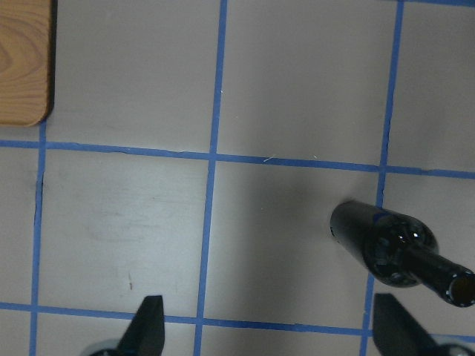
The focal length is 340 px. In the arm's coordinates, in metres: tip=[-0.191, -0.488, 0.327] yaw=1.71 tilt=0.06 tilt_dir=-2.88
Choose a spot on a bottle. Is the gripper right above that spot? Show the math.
Bottle: pixel (390, 241)
Going straight down, the gripper lands at: (250, 209)
Error right in the image ≈ 0.128 m
Error up in the image ≈ -0.009 m
Image right, in the arm's axes = (cos(yaw), sin(yaw)) = (cos(1.71), sin(1.71)) = (-0.139, 0.990)
Image up, in the arm's axes = (-sin(yaw), cos(yaw)) = (-0.990, -0.139)
Move = error right × image right + error up × image up = 0.128 × (-0.139, 0.990) + (-0.009) × (-0.990, -0.139) = (-0.009, 0.128) m
New position = tip + move = (-0.191, -0.488) + (-0.009, 0.128) = (-0.200, -0.360) m
Length of the move = √((-0.009)² + 0.128²) = 0.128 m
Lined up (within 0.02 m)? 0.128 ≥ 0.02, so no
